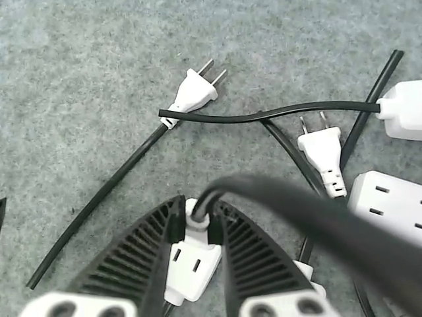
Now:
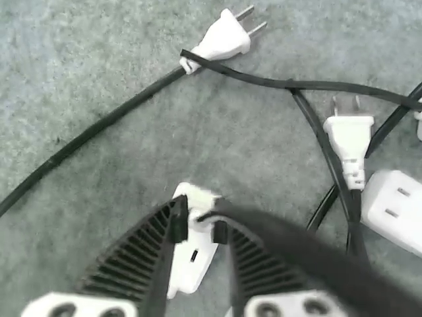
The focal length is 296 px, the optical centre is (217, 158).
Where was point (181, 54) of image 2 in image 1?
[159, 114]
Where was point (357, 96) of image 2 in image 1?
[321, 112]
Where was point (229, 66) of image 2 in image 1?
[203, 113]
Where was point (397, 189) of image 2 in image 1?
[376, 188]
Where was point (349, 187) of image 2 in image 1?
[332, 196]
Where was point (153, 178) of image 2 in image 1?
hidden
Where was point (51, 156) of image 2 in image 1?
[69, 224]
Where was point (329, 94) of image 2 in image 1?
[297, 115]
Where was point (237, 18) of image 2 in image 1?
[201, 72]
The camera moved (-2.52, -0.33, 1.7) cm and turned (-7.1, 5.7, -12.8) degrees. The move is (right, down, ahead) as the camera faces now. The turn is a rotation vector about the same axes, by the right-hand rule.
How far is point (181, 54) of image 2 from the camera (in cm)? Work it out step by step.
Same point in image 1: (159, 114)
Lens distortion: small
Without the rotation = (159, 114) rotated by (7.1, -5.7, 12.8) degrees = (142, 58)
Shift in x = 142 - 181 = -39 px
Pixels from centre = 142 - 217 = -75 px
Depth = (focal length * move right - pixels from centre * move ahead) / shift = (296 * (-2.52) - (-75) * 1.7) / (-39) = (-745.92 - (-127.5)) / (-39) = -618.42 / (-39) = 15.9 cm
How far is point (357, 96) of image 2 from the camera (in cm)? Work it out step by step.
Same point in image 1: (321, 112)
Lens distortion: small
Without the rotation = (321, 112) rotated by (7.1, -5.7, 12.8) degrees = (303, 97)
Shift in x = 303 - 357 = -54 px
Pixels from centre = 303 - 217 = 86 px
Depth = (focal length * move right - pixels from centre * move ahead) / shift = (296 * (-2.52) - 86 * 1.7) / (-54) = (-745.92 - 146.2) / (-54) = -892.12 / (-54) = 16.5 cm
